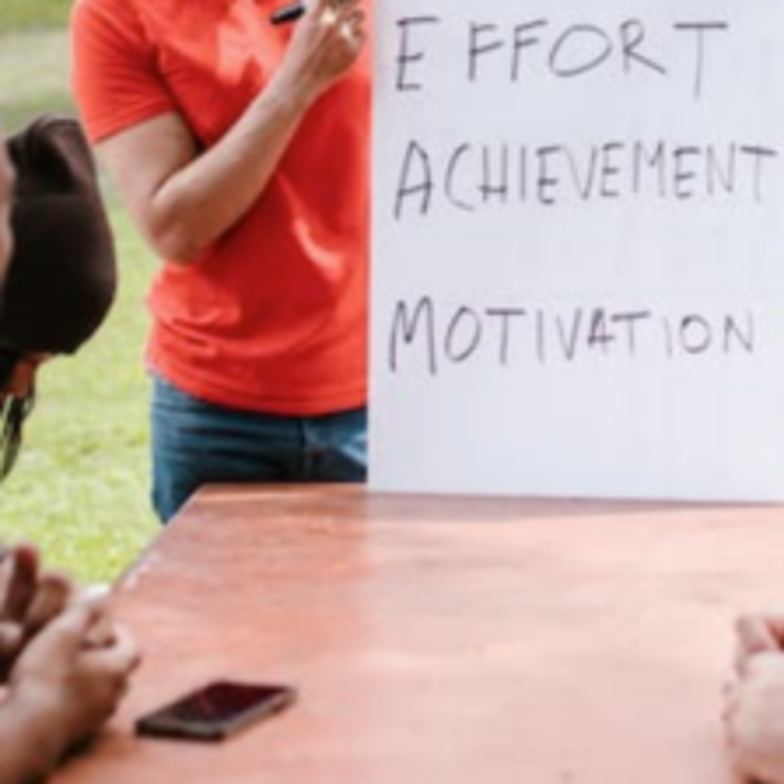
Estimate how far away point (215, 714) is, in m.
2.380
